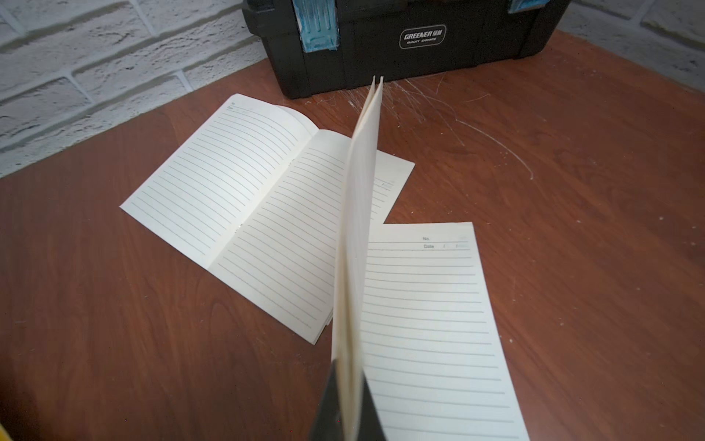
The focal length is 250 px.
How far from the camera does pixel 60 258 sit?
0.965ft

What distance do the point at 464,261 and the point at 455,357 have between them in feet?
0.267

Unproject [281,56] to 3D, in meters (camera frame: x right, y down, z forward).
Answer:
(-0.083, -0.203, 0.314)

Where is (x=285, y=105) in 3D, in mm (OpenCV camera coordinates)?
(-93, -174, 377)

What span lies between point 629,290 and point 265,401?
0.322m

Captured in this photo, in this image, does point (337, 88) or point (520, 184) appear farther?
point (337, 88)

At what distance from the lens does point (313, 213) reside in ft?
0.907

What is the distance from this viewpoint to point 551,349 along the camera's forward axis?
0.651 feet

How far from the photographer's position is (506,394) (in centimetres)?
18.7

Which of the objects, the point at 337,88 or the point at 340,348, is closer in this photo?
the point at 340,348

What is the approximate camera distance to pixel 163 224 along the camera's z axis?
0.964 feet

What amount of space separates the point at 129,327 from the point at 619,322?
1.450ft

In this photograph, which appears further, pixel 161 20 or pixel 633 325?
pixel 161 20

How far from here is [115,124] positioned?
425 mm

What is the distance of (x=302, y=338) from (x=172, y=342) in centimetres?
12.6

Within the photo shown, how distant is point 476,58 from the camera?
13.57 inches

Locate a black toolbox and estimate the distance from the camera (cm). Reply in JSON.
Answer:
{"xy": [400, 38], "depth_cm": 30.9}

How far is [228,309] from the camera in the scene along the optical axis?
0.242 meters
